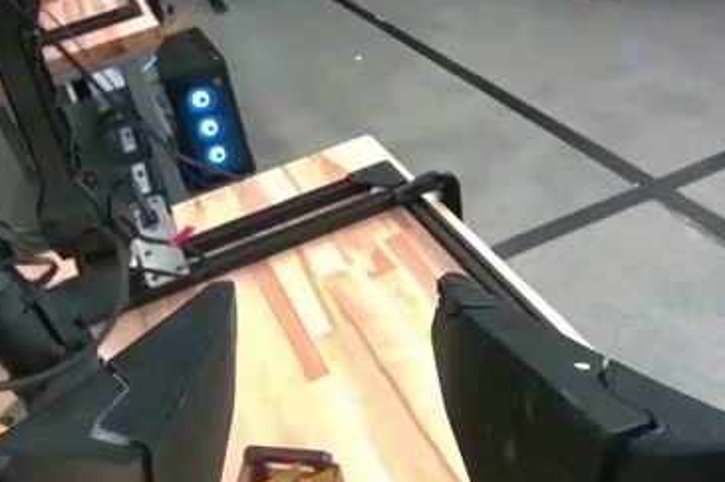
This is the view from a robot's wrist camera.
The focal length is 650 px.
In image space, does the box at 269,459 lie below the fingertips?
Yes.

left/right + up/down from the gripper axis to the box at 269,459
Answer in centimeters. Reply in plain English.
The sideways and vertical offset from the gripper's axis to the box at 269,459 is 2.4 centimeters to the left and 30.9 centimeters down.

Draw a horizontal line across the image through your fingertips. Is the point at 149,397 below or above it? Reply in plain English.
The point at 149,397 appears below the fingertips in the image.

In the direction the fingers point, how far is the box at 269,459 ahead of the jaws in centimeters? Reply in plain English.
About 30.7 centimeters.

